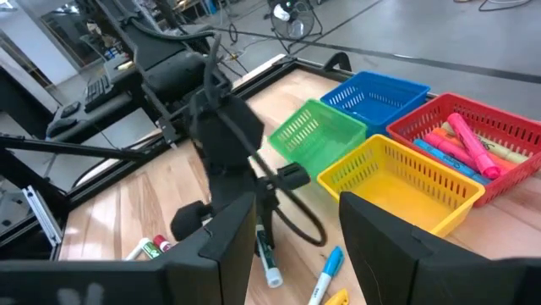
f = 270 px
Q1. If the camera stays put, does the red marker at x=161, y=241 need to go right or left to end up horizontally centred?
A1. right

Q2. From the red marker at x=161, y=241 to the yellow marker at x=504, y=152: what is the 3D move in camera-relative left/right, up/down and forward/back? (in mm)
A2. right 469 / up 147 / back 120

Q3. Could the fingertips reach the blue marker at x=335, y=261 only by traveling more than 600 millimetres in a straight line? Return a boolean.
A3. False

